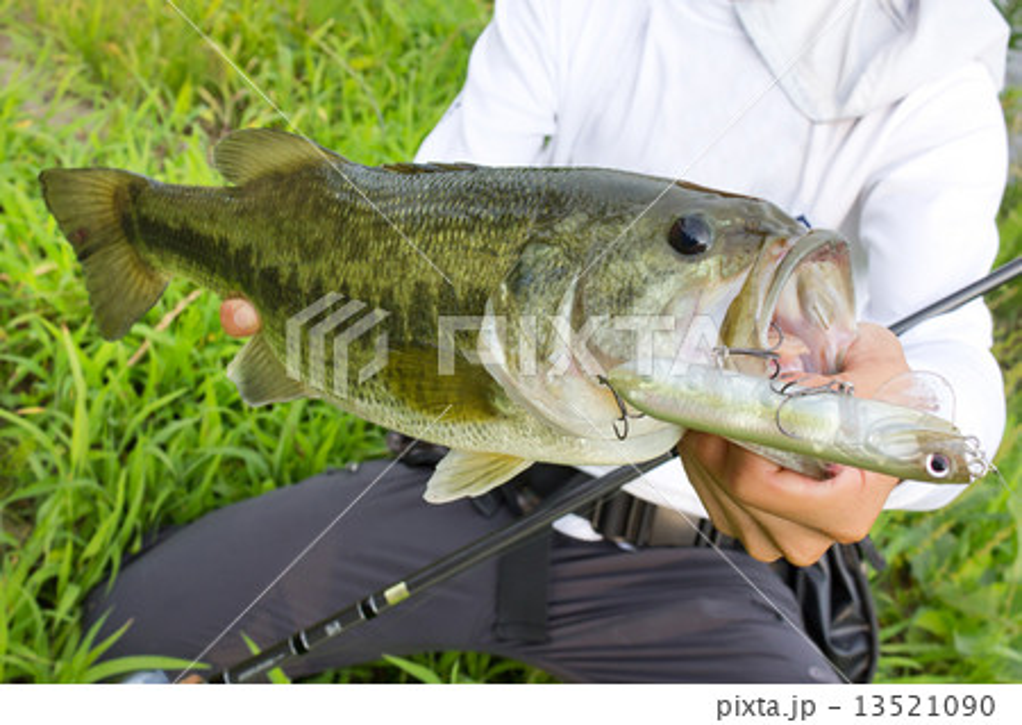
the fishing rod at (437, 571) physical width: 12 mm
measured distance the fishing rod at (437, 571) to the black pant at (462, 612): 135 mm
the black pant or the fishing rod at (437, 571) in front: the fishing rod
